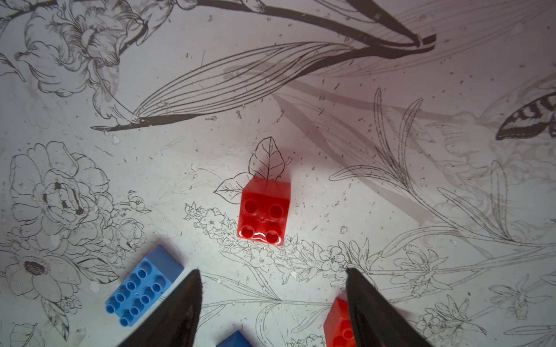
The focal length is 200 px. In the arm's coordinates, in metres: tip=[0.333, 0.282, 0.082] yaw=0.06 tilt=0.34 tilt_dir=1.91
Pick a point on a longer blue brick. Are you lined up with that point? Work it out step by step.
Longer blue brick: at (144, 285)
Where the gripper would land: (279, 246)
Offset right in the image: about -0.117 m
Offset up in the image: about -0.051 m
Image right, in the arm's axes = (cos(yaw), sin(yaw)) = (cos(0.06), sin(0.06)) = (0.998, 0.060)
Image up, in the arm's axes = (-sin(yaw), cos(yaw)) = (-0.060, 0.998)
Move = offset right * image right + offset up * image up = -0.117 * (0.998, 0.060) + (-0.051) * (-0.060, 0.998) = (-0.114, -0.058) m
Target = tip + move = (0.333, 0.282) + (-0.114, -0.058) = (0.219, 0.224) m
Distance to move = sqrt((-0.114)^2 + (-0.058)^2) = 0.128 m
Lined up (within 0.02 m)? 0.128 >= 0.02, so no
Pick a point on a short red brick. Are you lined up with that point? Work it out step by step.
Short red brick: at (264, 210)
Where the gripper would land: (279, 246)
Offset right in the image: about -0.010 m
Offset up in the image: about 0.023 m
Image right, in the arm's axes = (cos(yaw), sin(yaw)) = (cos(0.06), sin(0.06)) = (0.998, 0.060)
Image up, in the arm's axes = (-sin(yaw), cos(yaw)) = (-0.060, 0.998)
Move = offset right * image right + offset up * image up = -0.010 * (0.998, 0.060) + 0.023 * (-0.060, 0.998) = (-0.011, 0.022) m
Target = tip + move = (0.333, 0.282) + (-0.011, 0.022) = (0.322, 0.304) m
Distance to move = sqrt((-0.011)^2 + 0.022^2) = 0.025 m
Lined up (within 0.02 m)? 0.025 >= 0.02, so no
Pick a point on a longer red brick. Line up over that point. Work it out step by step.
Longer red brick: at (338, 324)
Where the gripper would land: (279, 246)
Offset right in the image: about 0.047 m
Offset up in the image: about -0.073 m
Image right, in the arm's axes = (cos(yaw), sin(yaw)) = (cos(0.06), sin(0.06)) = (0.998, 0.060)
Image up, in the arm's axes = (-sin(yaw), cos(yaw)) = (-0.060, 0.998)
Move = offset right * image right + offset up * image up = 0.047 * (0.998, 0.060) + (-0.073) * (-0.060, 0.998) = (0.051, -0.070) m
Target = tip + move = (0.333, 0.282) + (0.051, -0.070) = (0.384, 0.212) m
Distance to move = sqrt(0.051^2 + (-0.070)^2) = 0.087 m
Already lined up (within 0.02 m)? 0.087 >= 0.02, so no
